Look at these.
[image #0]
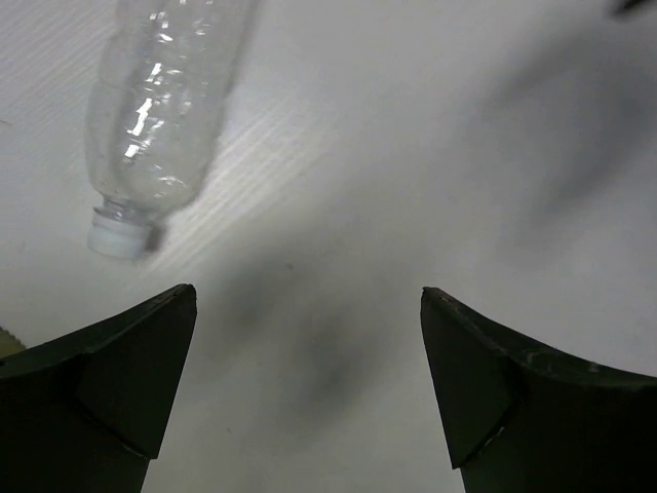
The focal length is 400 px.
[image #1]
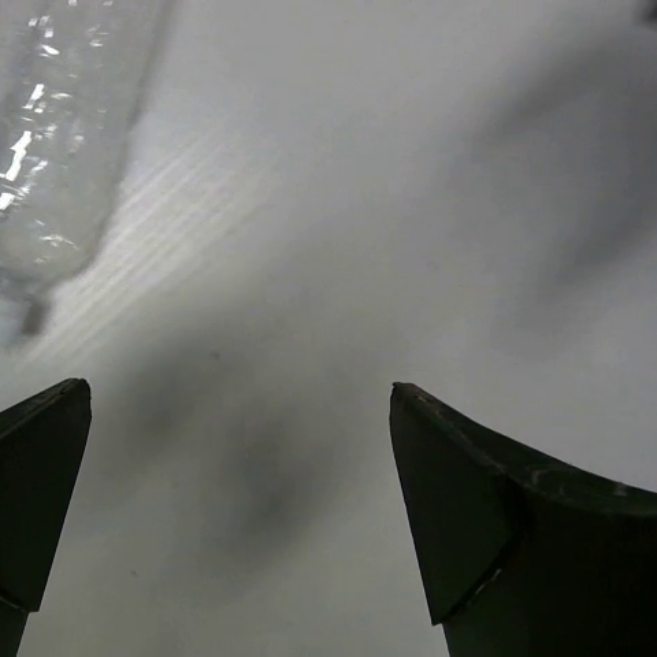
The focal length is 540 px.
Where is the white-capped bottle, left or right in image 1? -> Left
